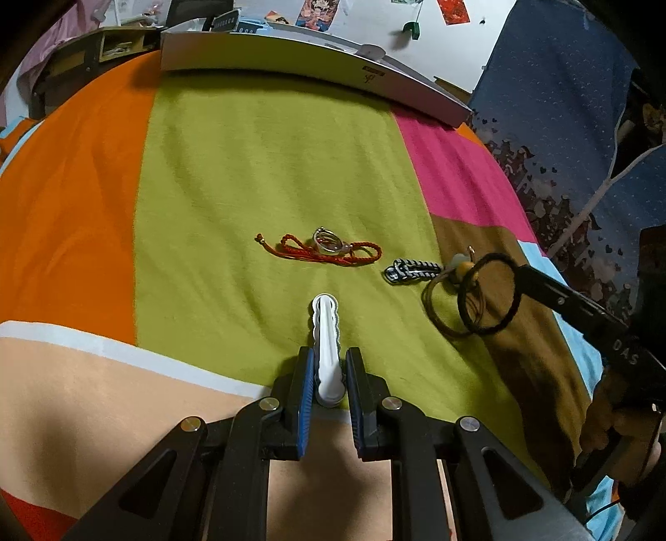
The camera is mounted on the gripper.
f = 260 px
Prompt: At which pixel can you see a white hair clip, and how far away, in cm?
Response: 326,333, 13cm

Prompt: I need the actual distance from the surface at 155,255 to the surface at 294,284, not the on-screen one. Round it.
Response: 8cm.

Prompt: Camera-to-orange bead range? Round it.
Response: 18cm.

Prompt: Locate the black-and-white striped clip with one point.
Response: 412,269

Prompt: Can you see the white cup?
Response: No.

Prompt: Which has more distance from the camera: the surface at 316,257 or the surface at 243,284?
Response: The surface at 316,257.

